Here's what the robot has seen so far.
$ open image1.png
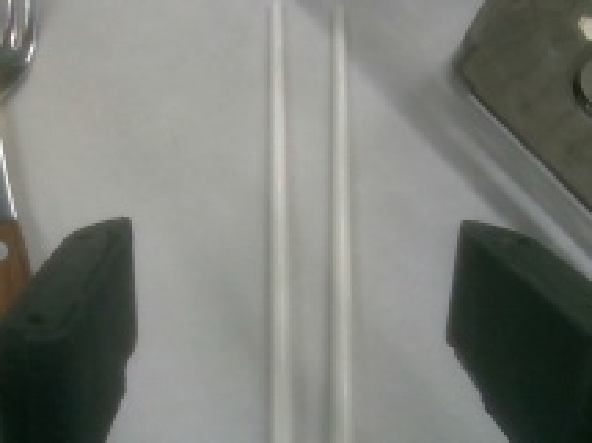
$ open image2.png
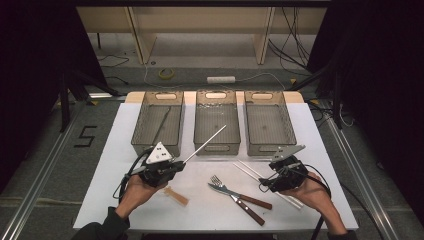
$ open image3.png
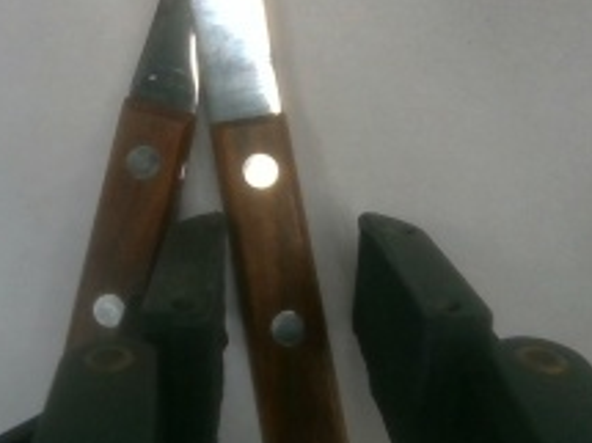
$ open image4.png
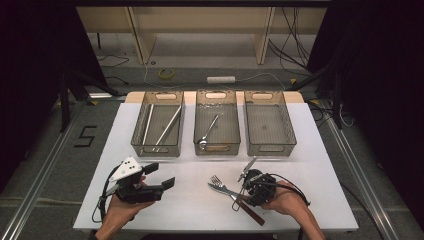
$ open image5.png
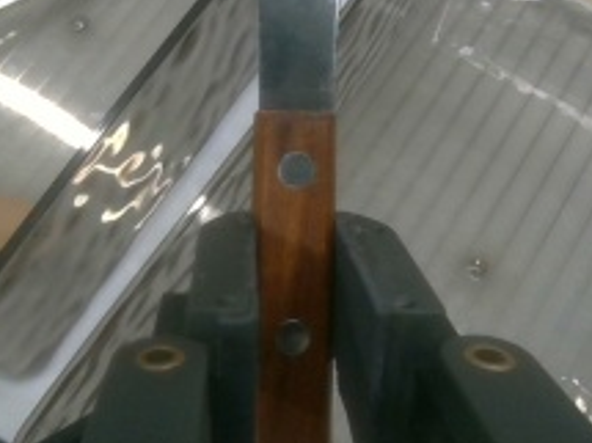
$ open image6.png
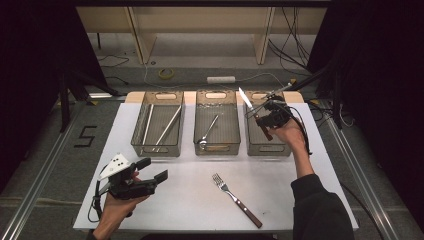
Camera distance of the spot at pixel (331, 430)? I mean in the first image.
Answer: Looking through the camera, the spot at pixel (331, 430) is about 164 millimeters away.
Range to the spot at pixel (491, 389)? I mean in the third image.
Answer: Along the camera's viewing axis, the spot at pixel (491, 389) is 67 millimeters out.
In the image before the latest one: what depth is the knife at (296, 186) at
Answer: The depth at the knife at (296, 186) is 82 millimeters.
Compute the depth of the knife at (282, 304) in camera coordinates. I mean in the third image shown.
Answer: The image puts the knife at (282, 304) at a depth of 104 millimeters.
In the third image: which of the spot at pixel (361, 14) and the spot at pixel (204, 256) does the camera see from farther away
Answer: Between the spot at pixel (361, 14) and the spot at pixel (204, 256), the greater distance from the camera belongs to the spot at pixel (361, 14).
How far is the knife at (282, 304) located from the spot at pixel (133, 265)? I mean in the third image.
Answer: Measured in 3D, the distance from the knife at (282, 304) to the spot at pixel (133, 265) is 27 millimeters.
